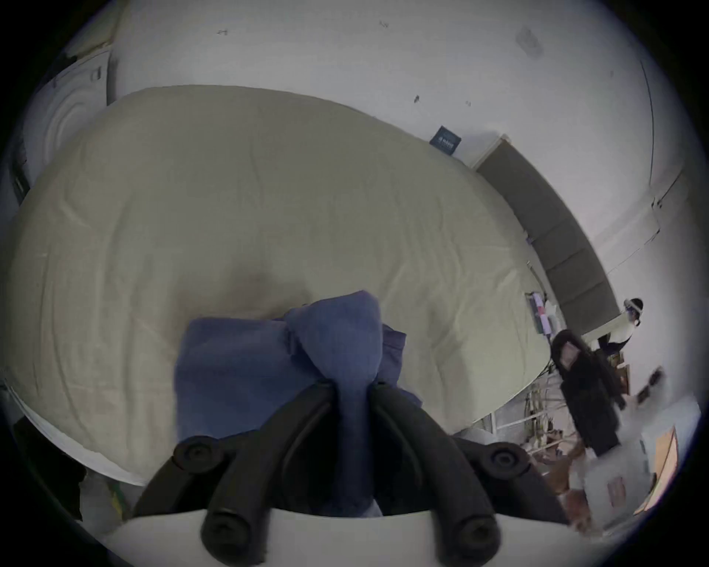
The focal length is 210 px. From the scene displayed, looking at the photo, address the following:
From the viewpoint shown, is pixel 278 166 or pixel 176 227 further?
pixel 278 166

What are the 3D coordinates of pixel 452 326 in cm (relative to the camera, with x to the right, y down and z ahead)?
(16.1, 7.0, 31.9)

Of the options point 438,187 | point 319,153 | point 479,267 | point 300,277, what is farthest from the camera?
point 438,187

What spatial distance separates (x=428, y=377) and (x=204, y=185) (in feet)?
1.400

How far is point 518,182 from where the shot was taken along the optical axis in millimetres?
806

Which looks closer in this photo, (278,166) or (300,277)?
(300,277)

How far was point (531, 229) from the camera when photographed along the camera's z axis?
749 millimetres

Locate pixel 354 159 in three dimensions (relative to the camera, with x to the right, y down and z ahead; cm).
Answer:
(-0.1, -29.2, 43.3)

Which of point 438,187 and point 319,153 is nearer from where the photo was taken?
point 319,153

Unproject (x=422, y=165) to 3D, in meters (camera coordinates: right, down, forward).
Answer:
(0.231, -0.409, 0.620)

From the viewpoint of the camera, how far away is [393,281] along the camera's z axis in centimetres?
30.4

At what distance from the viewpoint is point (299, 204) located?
29.5cm

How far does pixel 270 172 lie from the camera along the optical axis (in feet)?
0.987

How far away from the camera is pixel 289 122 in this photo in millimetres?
423

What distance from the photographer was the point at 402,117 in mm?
844

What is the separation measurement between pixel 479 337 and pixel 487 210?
23.49 inches

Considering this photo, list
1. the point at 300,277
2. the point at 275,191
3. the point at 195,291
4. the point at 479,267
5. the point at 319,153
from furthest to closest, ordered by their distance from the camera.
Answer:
the point at 479,267, the point at 319,153, the point at 275,191, the point at 300,277, the point at 195,291

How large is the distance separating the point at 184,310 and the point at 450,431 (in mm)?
373

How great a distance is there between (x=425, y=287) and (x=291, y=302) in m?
0.212

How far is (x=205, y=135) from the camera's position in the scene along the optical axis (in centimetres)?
28.5

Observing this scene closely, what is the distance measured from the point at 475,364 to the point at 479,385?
0.040 meters

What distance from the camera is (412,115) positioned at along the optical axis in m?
0.829

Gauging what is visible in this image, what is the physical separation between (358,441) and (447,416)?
24.2 centimetres
